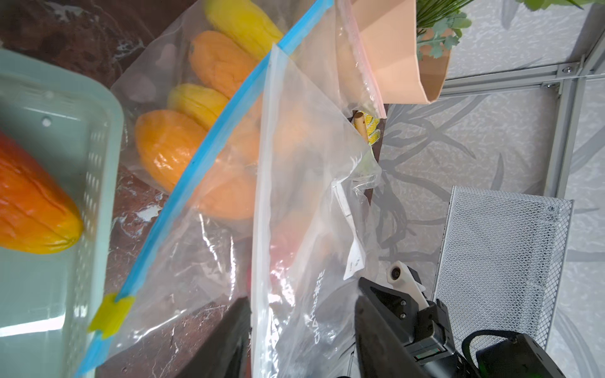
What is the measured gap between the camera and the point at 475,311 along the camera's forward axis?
512 millimetres

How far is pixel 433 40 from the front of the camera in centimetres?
30.1

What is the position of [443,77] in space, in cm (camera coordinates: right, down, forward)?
(22.1, -16.2, 33.0)

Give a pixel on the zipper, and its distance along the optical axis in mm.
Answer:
[209, 144], 115 mm

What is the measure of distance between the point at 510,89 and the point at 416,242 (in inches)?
16.93

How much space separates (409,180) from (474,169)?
157mm

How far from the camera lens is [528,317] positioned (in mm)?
445

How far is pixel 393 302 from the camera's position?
0.292 meters

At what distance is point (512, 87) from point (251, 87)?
69.0 centimetres

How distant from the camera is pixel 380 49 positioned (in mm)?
237

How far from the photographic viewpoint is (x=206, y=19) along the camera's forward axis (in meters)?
0.207

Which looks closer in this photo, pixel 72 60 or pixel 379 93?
pixel 72 60

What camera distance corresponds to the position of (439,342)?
0.231 m

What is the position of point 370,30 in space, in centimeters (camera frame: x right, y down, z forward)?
(7.6, -16.3, 23.3)

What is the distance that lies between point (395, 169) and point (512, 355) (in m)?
0.510

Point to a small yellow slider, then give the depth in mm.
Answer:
[111,311], 85 mm

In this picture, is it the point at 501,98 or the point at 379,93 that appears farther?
the point at 501,98

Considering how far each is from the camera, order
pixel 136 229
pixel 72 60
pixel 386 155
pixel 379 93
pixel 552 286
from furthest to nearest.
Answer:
1. pixel 386 155
2. pixel 552 286
3. pixel 379 93
4. pixel 136 229
5. pixel 72 60

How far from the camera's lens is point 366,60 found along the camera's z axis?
250 millimetres
